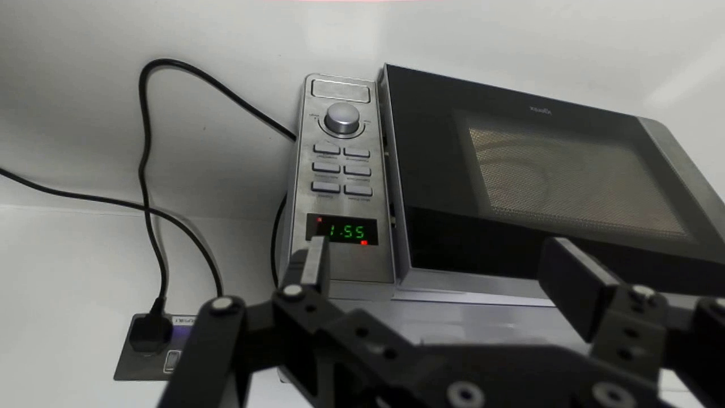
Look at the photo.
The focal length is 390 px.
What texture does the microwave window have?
It has a fine mesh of tiny dots.
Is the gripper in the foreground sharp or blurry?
Blurry
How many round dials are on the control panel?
There is one round dial.
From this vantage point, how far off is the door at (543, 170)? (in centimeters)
36.3
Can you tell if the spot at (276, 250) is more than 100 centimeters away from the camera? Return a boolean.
false
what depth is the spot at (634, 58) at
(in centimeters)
42.5
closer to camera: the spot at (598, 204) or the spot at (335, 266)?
spot at (335, 266)
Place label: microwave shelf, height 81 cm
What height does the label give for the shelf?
81 cm
